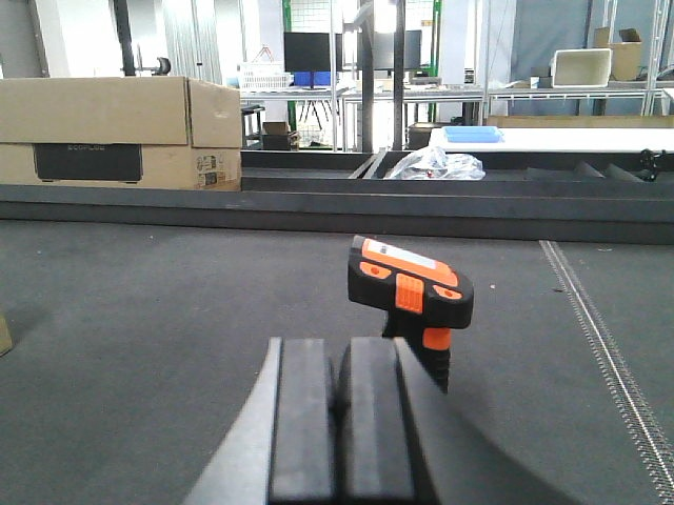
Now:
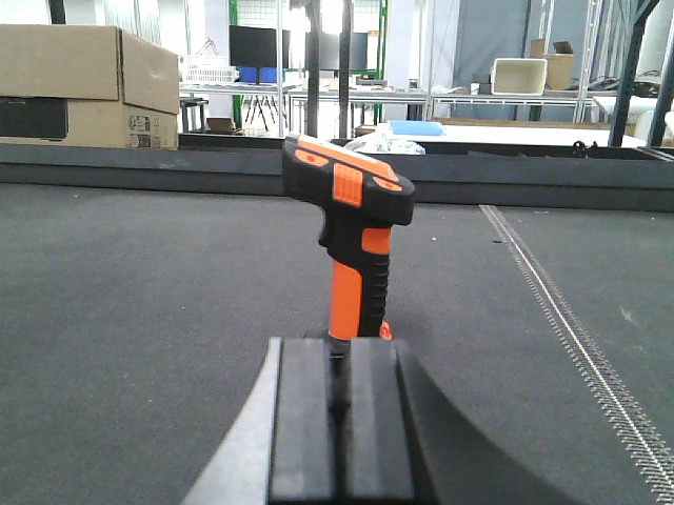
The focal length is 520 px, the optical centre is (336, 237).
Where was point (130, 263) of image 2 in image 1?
[205, 318]
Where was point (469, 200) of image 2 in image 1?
[529, 236]
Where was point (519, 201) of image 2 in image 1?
[581, 237]
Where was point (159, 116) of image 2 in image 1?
[223, 152]
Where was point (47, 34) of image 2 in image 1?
[122, 86]
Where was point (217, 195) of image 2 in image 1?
[279, 232]
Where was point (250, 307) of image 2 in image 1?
hidden
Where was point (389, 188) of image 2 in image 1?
[448, 297]
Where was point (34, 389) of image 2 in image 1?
[133, 465]
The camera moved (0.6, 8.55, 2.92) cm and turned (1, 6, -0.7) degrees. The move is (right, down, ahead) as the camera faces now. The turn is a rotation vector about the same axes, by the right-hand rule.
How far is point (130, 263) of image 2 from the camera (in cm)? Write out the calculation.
Match in image 1: (205, 318)
Lens distortion: small
Corrected for the turn = (205, 318) rotated by (-1, -6, 0.7) degrees = (144, 328)
Shift in y = 328 - 263 = 65 px
Pixels from centre = 328 - 237 = 91 px
Depth = (focal length * move down - pixels from centre * move ahead) / shift = (520 * 8.55 - 91 * 2.92) / 65 = (4446 - 265.72) / 65 = 4180.28 / 65 = 64.3 cm
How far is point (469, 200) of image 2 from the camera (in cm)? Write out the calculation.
Match in image 1: (529, 236)
Lens distortion: small
Corrected for the turn = (529, 236) rotated by (-1, -6, 0.7) degrees = (469, 247)
Shift in y = 247 - 200 = 47 px
Pixels from centre = 247 - 237 = 10 px
Depth = (focal length * move down - pixels from centre * move ahead) / shift = (520 * 8.55 - 10 * 2.92) / 47 = (4446 - 29.2) / 47 = 4416.8 / 47 = 94.0 cm
